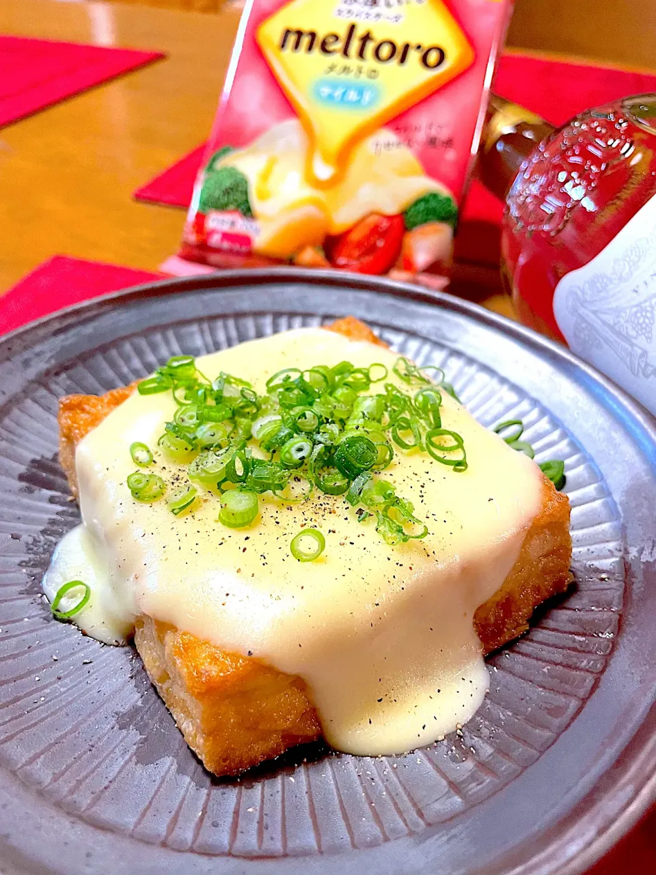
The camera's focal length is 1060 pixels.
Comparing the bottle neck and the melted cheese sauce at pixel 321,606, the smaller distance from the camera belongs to the melted cheese sauce.
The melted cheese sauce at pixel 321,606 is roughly 0.100 m across.
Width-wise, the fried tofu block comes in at 0.102 m.
